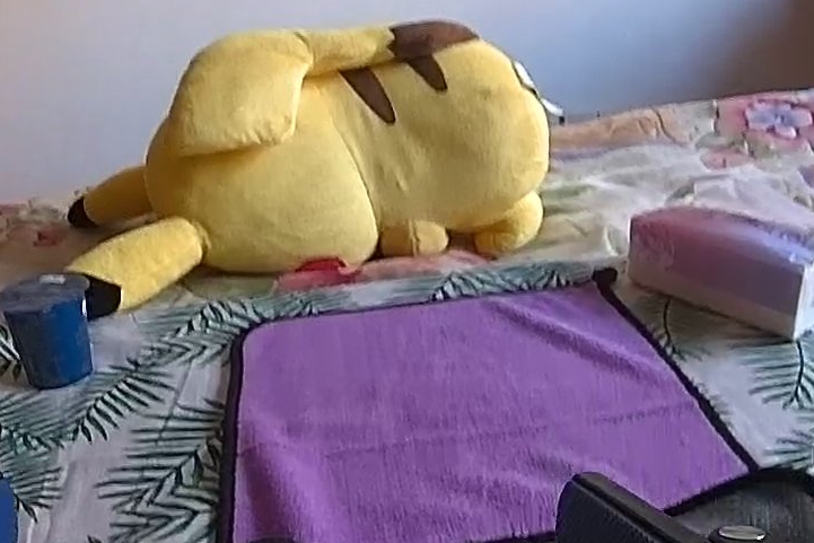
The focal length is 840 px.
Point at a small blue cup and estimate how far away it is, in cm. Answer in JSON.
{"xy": [50, 335], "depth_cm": 55.7}
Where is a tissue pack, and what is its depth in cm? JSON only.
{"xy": [731, 273], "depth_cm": 53.9}
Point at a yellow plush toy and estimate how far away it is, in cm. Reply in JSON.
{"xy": [352, 172], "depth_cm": 75.2}
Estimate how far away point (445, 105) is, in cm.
74.6
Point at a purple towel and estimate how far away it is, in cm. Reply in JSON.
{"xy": [454, 419], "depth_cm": 47.5}
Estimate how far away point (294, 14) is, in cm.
169.1
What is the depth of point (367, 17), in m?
1.694
